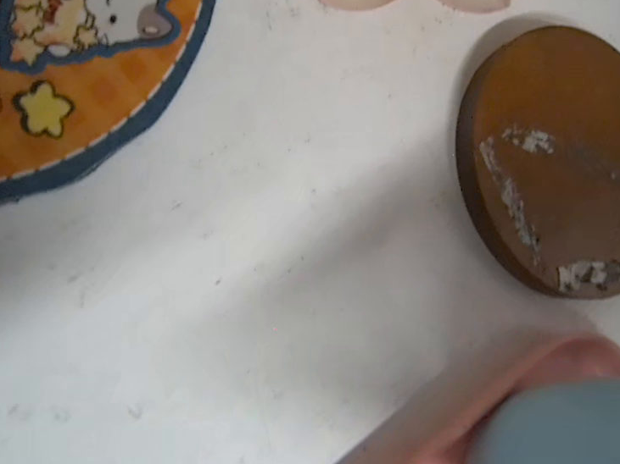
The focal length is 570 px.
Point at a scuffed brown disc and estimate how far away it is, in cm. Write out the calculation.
Location: (564, 151)
Opposite edges: (527, 33), (604, 296)
Apparent size = sqrt((604 - 527)^2 + (296 - 33)^2) = 274 px
True size: about 10.6 cm
Distance from the camera = focal length * true size / apparent size = 570 * 10.6 / 274 = 22.1 cm
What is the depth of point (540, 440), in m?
0.170
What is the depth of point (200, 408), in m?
0.183
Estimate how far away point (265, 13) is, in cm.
21.2
